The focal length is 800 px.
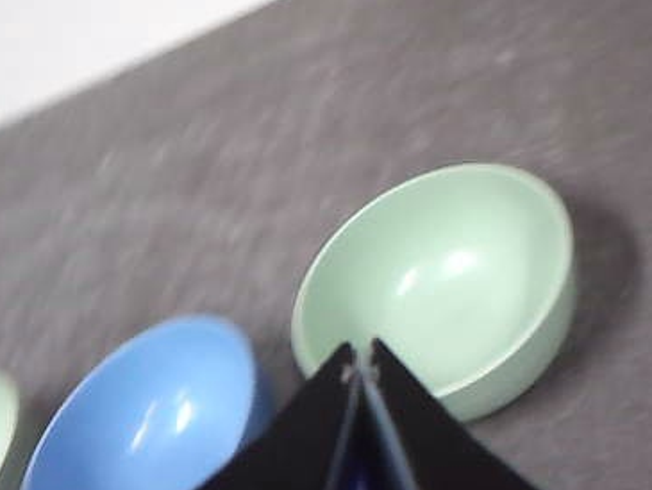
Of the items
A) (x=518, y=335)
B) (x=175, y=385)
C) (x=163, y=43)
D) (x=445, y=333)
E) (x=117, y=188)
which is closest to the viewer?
(x=518, y=335)

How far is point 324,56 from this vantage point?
0.690 m

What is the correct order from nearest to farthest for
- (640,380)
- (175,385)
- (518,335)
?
(640,380), (518,335), (175,385)

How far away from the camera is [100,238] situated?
2.225 ft

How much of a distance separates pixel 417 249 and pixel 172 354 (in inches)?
5.90

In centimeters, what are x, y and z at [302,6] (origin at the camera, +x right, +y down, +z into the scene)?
(-2.3, -23.7, 79.0)

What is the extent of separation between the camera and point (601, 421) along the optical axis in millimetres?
334

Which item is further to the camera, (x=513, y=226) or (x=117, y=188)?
(x=117, y=188)

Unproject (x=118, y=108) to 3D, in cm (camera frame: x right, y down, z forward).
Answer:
(-22.0, -14.6, 86.3)

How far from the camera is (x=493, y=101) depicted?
20.37 inches

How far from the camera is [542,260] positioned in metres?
0.369

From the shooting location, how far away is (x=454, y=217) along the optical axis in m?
0.416

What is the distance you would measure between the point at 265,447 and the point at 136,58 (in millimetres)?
872

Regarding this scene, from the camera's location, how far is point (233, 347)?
1.398 feet

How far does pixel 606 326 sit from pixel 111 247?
0.423 meters

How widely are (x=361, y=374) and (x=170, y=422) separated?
369 mm

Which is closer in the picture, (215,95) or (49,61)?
(215,95)

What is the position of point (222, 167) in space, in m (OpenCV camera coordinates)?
(-0.083, -0.063, 0.651)

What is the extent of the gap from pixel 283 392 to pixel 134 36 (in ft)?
1.866

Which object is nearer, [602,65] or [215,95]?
[602,65]

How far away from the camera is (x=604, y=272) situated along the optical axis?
0.383m

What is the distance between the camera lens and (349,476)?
108mm
